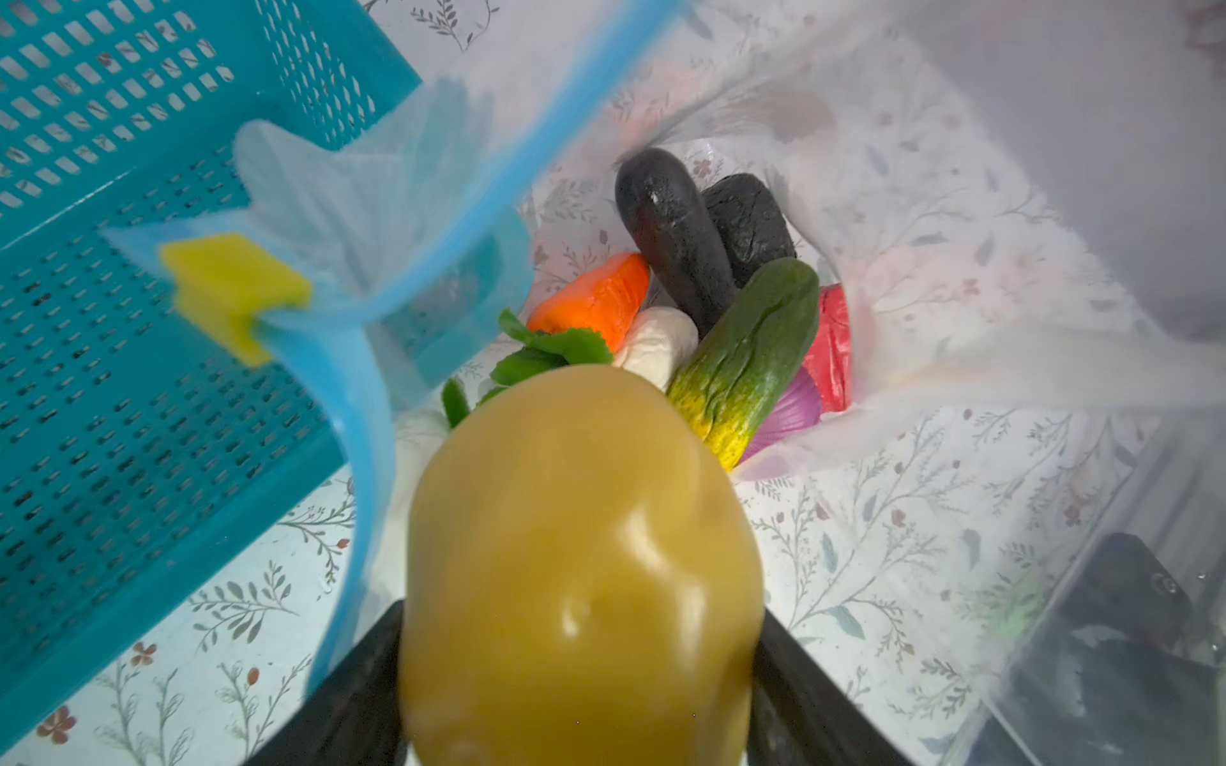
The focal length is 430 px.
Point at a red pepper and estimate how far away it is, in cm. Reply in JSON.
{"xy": [832, 352], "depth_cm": 24.9}
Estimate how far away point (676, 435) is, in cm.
7.2
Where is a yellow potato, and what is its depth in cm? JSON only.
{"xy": [576, 570], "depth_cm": 6.1}
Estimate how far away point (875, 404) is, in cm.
30.8
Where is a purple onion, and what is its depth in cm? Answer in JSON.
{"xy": [789, 410], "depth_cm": 22.0}
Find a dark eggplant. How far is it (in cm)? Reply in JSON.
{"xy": [669, 244], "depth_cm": 23.9}
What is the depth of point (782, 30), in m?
0.342
